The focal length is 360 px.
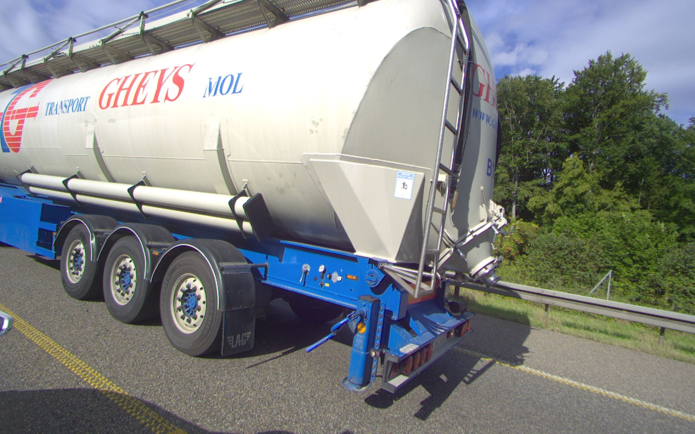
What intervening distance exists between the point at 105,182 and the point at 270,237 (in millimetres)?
3575

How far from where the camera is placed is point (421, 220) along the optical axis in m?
2.85

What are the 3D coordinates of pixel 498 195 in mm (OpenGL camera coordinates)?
(1280, 255, -3048)

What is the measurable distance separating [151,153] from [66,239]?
7.60ft

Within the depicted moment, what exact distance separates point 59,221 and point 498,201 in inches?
258

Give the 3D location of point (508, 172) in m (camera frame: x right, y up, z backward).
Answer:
(1.42, 0.46, -3.18)

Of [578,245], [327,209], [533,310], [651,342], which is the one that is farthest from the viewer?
[578,245]

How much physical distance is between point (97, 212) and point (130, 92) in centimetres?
255

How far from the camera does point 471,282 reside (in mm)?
3340

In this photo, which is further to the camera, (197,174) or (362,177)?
(197,174)

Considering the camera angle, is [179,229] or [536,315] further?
[536,315]

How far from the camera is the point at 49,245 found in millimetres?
5680

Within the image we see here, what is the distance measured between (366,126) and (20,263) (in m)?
7.68

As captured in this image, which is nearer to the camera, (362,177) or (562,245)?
(362,177)

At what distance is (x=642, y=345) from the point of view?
6.78 metres

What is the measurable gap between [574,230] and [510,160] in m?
16.3

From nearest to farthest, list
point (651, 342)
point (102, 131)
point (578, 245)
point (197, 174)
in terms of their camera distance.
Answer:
point (197, 174) → point (102, 131) → point (651, 342) → point (578, 245)

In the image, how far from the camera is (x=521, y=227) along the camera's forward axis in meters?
3.20

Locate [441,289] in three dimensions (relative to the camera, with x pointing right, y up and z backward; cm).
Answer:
(96, -64, -373)

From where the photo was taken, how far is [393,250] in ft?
9.54

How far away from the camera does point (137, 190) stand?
14.7ft

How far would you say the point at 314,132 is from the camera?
2.93 m

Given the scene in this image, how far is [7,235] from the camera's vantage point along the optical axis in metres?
6.45
